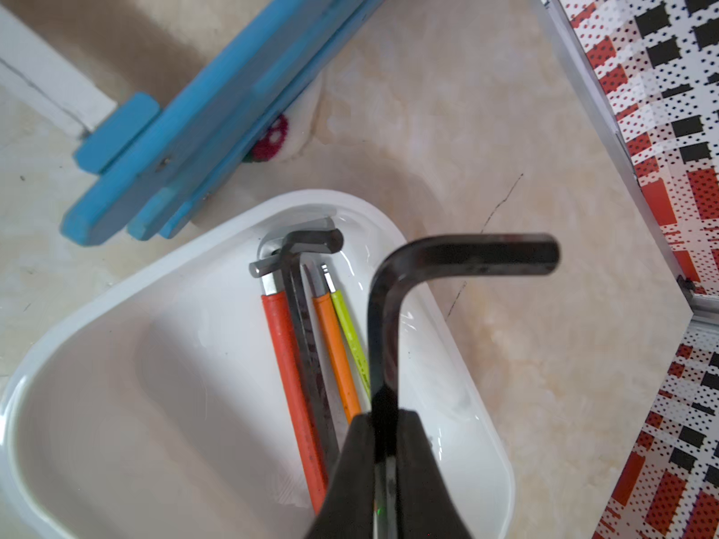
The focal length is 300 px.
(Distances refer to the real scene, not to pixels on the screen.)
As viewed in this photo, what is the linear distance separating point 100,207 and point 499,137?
0.262m

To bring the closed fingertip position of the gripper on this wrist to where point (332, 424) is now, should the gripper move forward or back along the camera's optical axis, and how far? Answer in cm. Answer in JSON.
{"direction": "forward", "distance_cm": 10.4}

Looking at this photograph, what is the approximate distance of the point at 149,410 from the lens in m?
0.171

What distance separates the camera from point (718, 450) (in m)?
0.355

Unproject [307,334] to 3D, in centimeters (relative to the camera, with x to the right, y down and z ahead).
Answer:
(-3.0, 3.6, 18.5)

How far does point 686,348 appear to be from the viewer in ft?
1.431

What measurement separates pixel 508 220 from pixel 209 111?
24.4 centimetres

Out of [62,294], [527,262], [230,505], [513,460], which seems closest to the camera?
[527,262]

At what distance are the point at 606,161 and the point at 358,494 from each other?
1.250ft

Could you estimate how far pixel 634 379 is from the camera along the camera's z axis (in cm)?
35.4

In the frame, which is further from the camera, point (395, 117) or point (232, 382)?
point (395, 117)

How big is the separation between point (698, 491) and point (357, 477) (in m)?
0.554

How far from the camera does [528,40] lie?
0.246 m

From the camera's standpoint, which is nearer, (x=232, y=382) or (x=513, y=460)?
(x=232, y=382)

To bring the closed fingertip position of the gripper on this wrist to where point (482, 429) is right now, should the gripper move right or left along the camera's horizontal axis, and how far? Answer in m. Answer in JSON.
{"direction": "right", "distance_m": 0.071}

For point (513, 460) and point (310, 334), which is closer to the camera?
point (310, 334)

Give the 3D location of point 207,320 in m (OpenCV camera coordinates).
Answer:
(-0.085, 0.027, 0.179)

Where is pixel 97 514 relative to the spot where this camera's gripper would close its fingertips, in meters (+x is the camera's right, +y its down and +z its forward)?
(-0.105, 0.036, 0.027)

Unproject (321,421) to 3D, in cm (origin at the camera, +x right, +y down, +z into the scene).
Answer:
(-2.3, 8.9, 19.4)

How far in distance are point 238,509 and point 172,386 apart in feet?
0.279

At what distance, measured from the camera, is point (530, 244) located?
64mm

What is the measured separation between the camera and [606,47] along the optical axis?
0.285 metres

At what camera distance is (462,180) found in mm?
235

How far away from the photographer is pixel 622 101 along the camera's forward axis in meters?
0.310

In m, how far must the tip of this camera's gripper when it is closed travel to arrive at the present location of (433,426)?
0.169

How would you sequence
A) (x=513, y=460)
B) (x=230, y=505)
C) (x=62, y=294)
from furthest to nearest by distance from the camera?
(x=513, y=460) > (x=230, y=505) > (x=62, y=294)

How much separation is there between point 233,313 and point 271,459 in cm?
9.3
